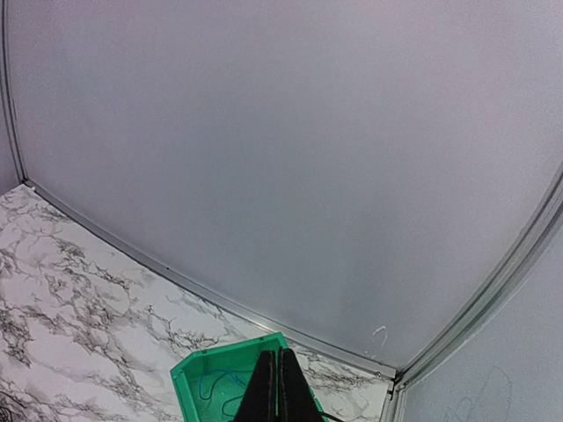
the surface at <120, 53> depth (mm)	405
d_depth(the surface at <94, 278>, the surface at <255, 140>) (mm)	146
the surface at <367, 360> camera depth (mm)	520
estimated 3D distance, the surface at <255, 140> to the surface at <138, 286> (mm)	383
